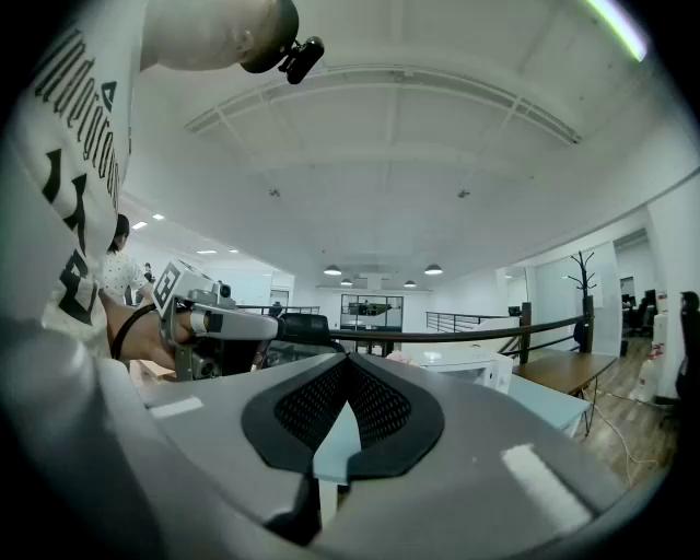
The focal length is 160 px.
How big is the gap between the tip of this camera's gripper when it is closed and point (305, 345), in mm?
911

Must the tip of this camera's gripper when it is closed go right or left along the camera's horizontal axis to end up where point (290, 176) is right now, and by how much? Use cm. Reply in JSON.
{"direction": "left", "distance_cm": 118.5}

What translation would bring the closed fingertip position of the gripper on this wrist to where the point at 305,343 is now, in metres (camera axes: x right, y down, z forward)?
(-0.259, 0.360, 0.797)

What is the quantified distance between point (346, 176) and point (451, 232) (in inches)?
141.92

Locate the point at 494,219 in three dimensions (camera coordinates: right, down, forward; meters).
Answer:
(3.488, -1.314, 3.165)

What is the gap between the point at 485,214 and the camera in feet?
11.501

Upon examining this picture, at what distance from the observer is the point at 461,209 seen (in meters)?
3.511

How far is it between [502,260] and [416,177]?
2.780 metres

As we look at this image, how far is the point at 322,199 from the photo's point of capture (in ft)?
11.841

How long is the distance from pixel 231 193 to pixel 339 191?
216.7cm

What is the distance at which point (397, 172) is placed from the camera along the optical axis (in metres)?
2.765

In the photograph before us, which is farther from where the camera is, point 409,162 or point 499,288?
point 499,288

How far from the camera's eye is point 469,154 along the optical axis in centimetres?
206.6

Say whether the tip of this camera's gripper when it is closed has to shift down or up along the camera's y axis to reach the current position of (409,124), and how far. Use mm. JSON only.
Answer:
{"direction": "up", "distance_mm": 2185}

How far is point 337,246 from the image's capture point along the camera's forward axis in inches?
231.24

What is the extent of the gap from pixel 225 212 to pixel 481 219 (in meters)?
5.942

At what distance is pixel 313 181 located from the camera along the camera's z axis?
3.032 m

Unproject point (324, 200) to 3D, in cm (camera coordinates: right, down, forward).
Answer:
(-63.1, -169.9, 365.2)

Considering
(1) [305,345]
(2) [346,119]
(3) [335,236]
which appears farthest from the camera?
(3) [335,236]

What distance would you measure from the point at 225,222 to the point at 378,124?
3.089 m

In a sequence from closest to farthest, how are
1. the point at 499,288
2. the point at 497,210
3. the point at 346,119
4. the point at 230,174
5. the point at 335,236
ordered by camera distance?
1. the point at 346,119
2. the point at 230,174
3. the point at 497,210
4. the point at 499,288
5. the point at 335,236

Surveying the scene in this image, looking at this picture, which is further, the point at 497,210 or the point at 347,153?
the point at 497,210

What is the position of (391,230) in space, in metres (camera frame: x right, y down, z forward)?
(1.201, -1.306, 4.837)

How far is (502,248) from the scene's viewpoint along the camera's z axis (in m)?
3.040

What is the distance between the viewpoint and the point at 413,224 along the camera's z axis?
443.2 centimetres

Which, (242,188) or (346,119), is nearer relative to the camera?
(346,119)

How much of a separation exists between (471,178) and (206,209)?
4900 mm
